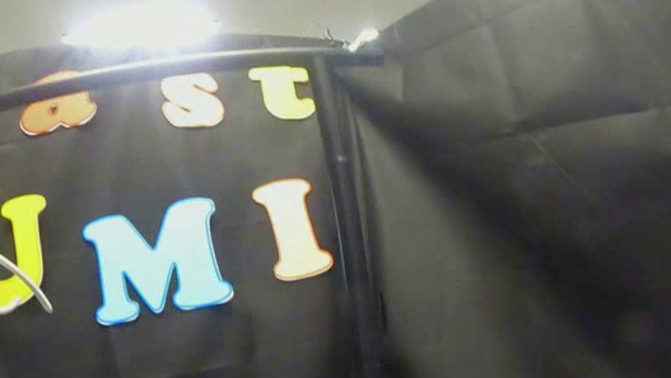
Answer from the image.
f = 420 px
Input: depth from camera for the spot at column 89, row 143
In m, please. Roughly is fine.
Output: About 0.93 meters
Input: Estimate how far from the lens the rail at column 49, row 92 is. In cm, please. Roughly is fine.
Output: About 23 centimeters
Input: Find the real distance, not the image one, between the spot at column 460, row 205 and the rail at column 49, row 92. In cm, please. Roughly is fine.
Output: About 82 centimeters
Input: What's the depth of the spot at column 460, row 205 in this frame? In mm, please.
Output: About 883 millimeters
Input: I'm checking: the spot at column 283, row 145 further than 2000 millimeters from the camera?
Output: No
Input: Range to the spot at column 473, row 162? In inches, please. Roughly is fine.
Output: About 34 inches
